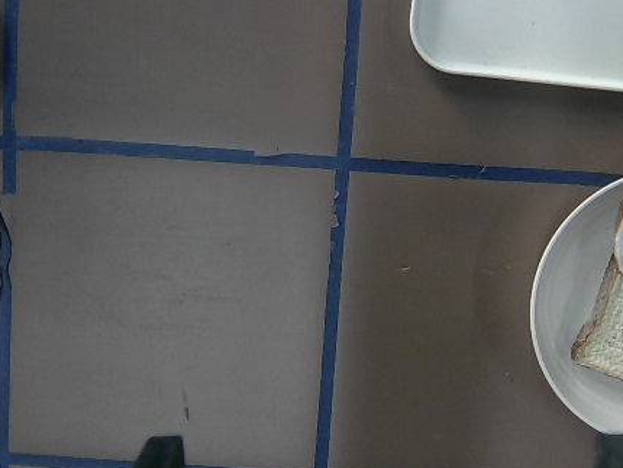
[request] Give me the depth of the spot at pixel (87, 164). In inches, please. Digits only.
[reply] 19.2
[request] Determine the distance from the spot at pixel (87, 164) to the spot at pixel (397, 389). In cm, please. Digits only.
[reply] 27.9
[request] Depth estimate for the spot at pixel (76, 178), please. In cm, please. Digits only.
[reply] 48.8
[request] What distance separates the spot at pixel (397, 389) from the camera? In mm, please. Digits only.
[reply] 499
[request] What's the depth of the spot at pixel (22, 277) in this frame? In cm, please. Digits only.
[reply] 49.9
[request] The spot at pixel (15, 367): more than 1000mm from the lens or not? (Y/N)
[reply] N
